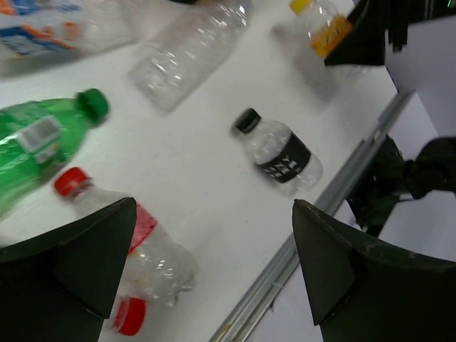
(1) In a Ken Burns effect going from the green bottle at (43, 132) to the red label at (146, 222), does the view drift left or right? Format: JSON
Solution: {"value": "right"}
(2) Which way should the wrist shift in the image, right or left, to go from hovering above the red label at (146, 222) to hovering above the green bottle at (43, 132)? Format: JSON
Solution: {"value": "left"}
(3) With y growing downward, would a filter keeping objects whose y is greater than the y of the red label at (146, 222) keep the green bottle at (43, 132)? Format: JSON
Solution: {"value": "no"}
